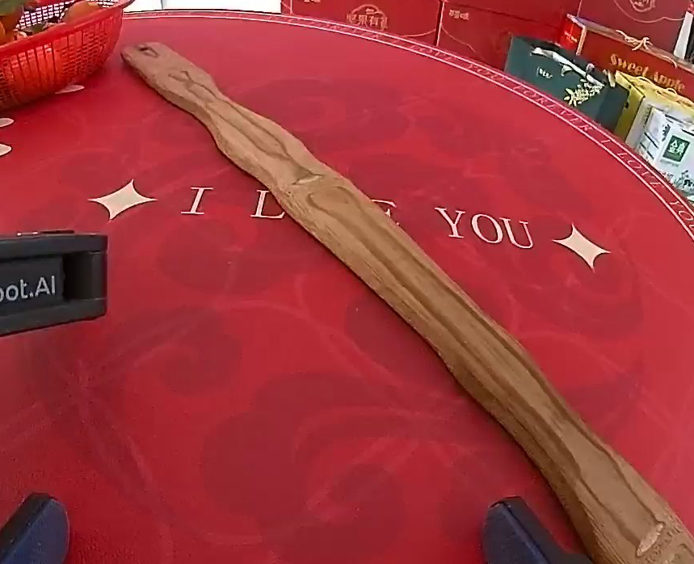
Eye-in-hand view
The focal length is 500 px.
When you look at this photo, can you tell me which of the two, the surface at (46, 561) or the surface at (464, 546), is positioned farther away from the camera that took it? -> surface at (464, 546)
which one is more distant the surface at (310, 491) or the surface at (296, 320) -> surface at (296, 320)
Report the point-to-point distance between the surface at (465, 451) and the surface at (274, 480). Measure in millimeters. Digits only. -> 50
How far into the scene is the surface at (465, 451), counting from the camera, in millimeters? Digits only. -> 123
What is the distance between the camera and the surface at (274, 480), in millimeters? Digits only. -> 111
How far away does the surface at (243, 502) sit from the point where this was shot, in millimeters? Digits only. -> 106
